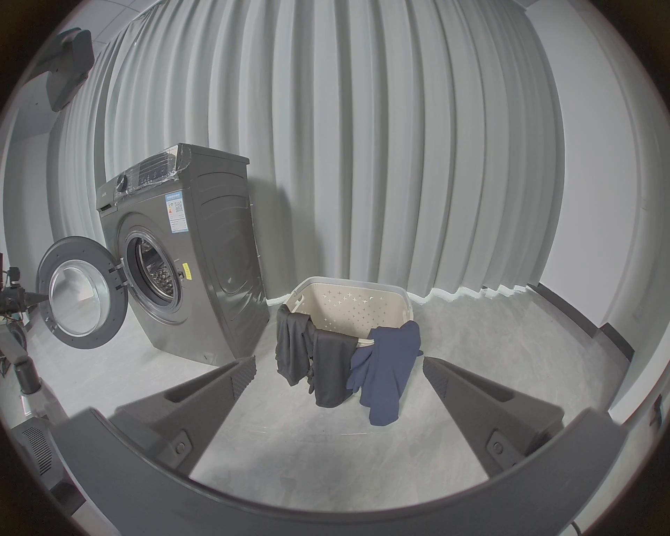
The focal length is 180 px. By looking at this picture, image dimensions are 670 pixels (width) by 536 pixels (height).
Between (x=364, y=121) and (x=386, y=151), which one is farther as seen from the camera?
(x=386, y=151)

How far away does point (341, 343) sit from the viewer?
1.487 ft

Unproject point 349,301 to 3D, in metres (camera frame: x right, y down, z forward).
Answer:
(0.054, 0.133, 0.707)

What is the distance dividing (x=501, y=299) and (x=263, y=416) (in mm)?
1646

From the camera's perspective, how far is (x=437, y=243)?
3.230 feet

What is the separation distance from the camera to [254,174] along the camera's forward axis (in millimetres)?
837

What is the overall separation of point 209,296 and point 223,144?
834 mm

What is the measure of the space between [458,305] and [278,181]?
4.477 feet

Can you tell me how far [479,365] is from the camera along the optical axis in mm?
634

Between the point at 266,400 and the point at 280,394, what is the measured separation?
0.06 m

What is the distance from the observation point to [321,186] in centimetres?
93.0

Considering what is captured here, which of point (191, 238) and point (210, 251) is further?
point (210, 251)

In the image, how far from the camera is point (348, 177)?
2.938 feet

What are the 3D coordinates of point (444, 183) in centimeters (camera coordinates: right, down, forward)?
(59.5, -46.2, 84.9)

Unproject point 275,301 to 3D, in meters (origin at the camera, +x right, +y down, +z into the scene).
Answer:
(-0.397, 0.224, 1.157)

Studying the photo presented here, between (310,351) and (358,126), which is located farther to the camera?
(358,126)

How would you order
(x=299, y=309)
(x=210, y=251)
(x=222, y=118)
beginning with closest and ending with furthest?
(x=210, y=251), (x=299, y=309), (x=222, y=118)

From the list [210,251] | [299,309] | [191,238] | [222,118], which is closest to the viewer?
[191,238]

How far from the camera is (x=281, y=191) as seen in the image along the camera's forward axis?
3.047ft

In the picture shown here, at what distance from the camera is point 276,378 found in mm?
656

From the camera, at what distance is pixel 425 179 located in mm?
902

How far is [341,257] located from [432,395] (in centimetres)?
80.5

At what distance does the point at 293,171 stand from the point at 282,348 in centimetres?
80.0
